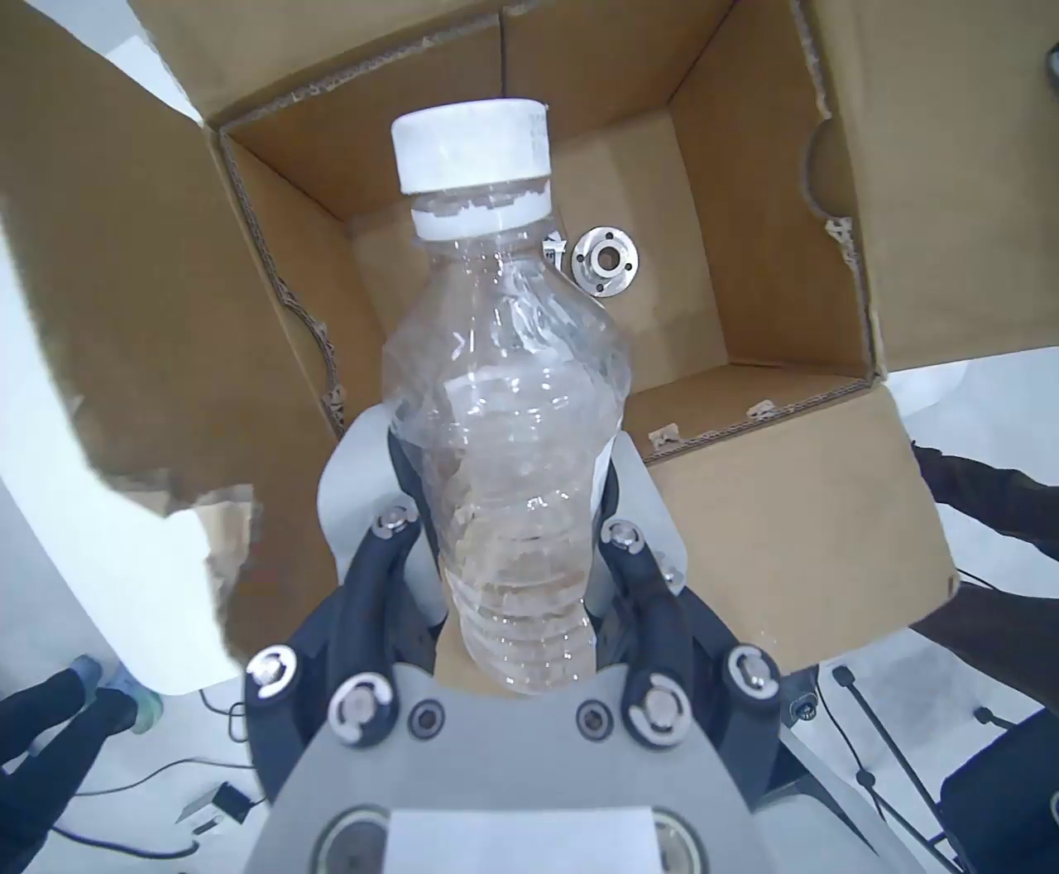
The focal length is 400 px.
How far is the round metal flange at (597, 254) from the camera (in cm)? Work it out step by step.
Physical span ~ 5.8 cm
Endpoints: (580, 237), (628, 285)
Span in pixels = sqrt((628 - 580)**2 + (285 - 237)**2) = 68 px
Depth = focal length * physical span / span in pixels = 400 * 5.8 / 68 = 34.1 cm
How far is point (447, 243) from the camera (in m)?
0.089
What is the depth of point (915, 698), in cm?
122.2
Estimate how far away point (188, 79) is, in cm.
13.4
